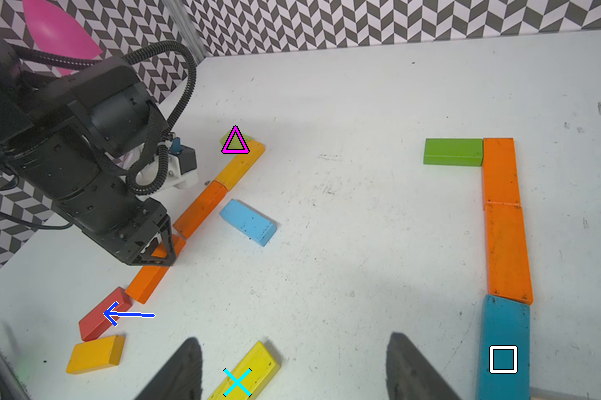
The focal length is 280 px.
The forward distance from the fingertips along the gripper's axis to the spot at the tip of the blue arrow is 18.3 cm.
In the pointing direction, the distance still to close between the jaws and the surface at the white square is 7.2 cm.
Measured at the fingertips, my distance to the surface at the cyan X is 19.9 cm.
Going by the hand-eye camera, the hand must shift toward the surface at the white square down.
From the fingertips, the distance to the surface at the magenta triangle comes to 42.0 cm.
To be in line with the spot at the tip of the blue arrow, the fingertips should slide 21.5 cm to the left.
